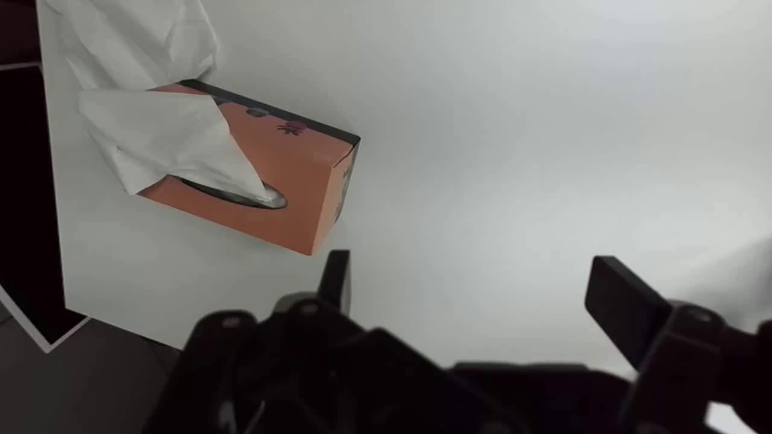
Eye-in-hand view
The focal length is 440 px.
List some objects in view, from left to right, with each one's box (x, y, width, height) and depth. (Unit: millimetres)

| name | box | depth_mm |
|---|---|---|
| white tissue | [47, 0, 170, 90] | 565 |
| white tissue | [80, 90, 194, 111] | 435 |

